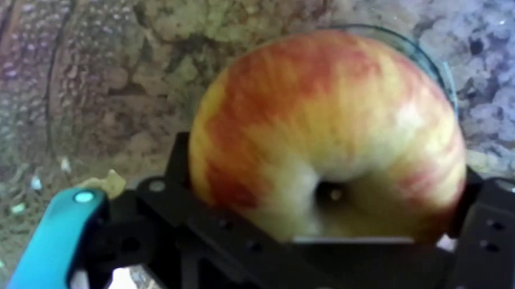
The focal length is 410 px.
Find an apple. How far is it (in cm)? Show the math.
Location: (328, 155)
Opposite edges: (190, 135), (462, 136)
Size in pixels = √((462 - 190)² + (136 - 135)²) = 272 px
True size ≈ 7.7 cm
Depth = focal length · true size / size in pixels = 410 · 7.7 / 272 = 11.6 cm
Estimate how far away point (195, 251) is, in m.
0.09
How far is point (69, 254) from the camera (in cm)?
8.8
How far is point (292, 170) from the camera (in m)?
0.11
